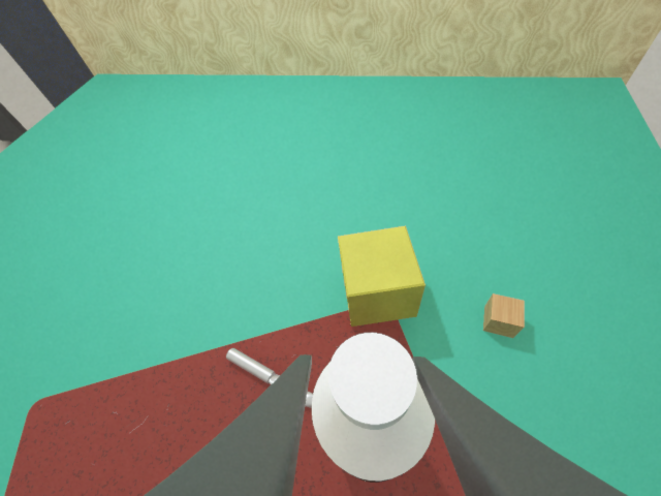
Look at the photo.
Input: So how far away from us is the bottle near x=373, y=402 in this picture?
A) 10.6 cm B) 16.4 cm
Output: A
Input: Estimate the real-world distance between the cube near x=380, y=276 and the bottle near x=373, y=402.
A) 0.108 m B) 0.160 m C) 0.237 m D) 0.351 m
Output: B
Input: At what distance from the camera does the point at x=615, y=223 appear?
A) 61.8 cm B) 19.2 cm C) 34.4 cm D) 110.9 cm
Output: C
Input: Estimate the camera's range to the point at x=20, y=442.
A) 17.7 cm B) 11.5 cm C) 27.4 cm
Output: C
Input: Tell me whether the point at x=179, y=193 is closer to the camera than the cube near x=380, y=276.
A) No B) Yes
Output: A
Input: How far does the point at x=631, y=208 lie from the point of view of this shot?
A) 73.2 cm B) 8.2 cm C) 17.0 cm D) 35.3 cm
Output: D
